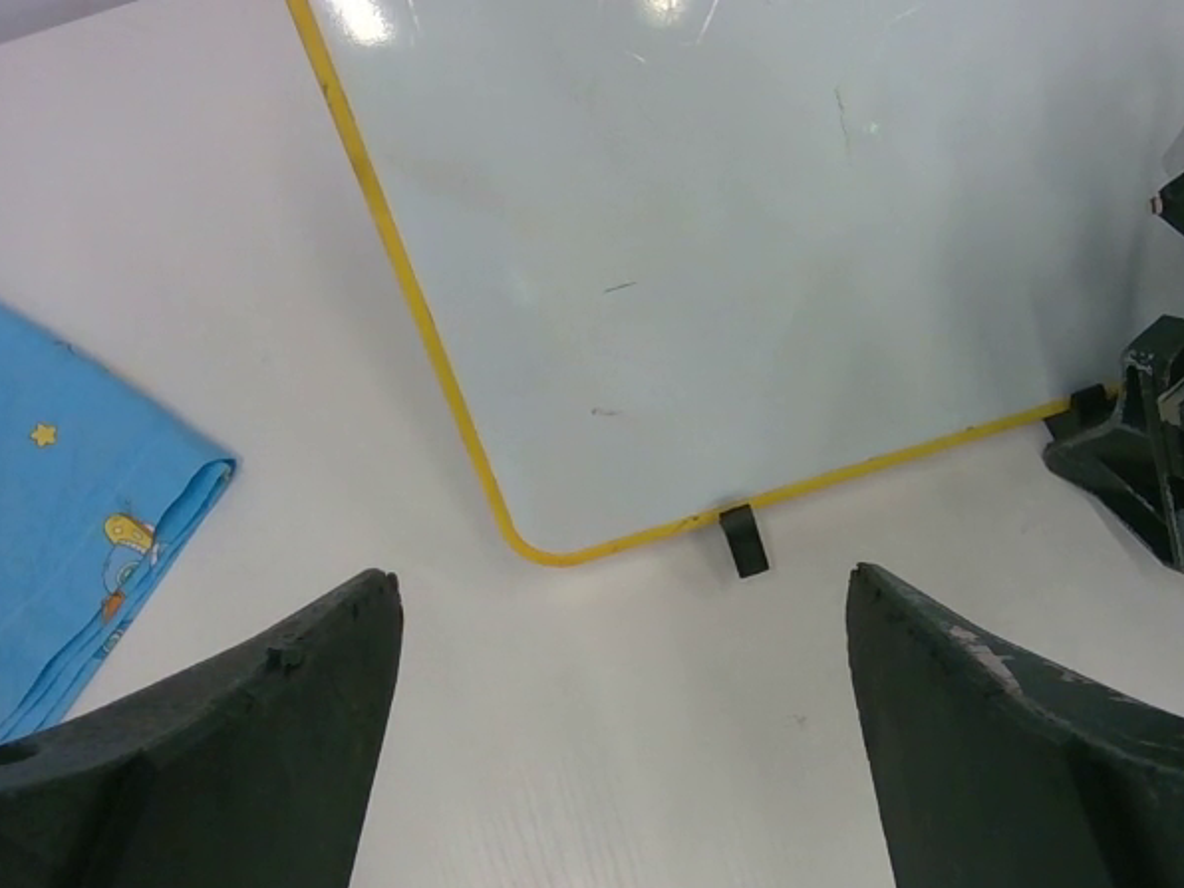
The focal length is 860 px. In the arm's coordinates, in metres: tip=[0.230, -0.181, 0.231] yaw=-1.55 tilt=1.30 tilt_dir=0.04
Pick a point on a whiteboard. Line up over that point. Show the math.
Whiteboard: pixel (777, 233)
Where the gripper would land: (679, 741)
Gap right in the image ~ 0.045 m
Gap up in the image ~ 0.155 m
Image right, in the arm's axes = (cos(yaw), sin(yaw)) = (cos(-1.55), sin(-1.55)) = (0.021, -1.000)
Image up, in the arm's axes = (-sin(yaw), cos(yaw)) = (1.000, 0.021)
Move = gap right * image right + gap up * image up = 0.045 * (0.021, -1.000) + 0.155 * (1.000, 0.021) = (0.156, -0.042) m
Goal = tip + move = (0.230, -0.181) + (0.156, -0.042) = (0.386, -0.223) m
Distance to move = sqrt(0.156**2 + (-0.042)**2) = 0.162 m
Already lined up (within 0.02 m)? 0.162 >= 0.02, so no
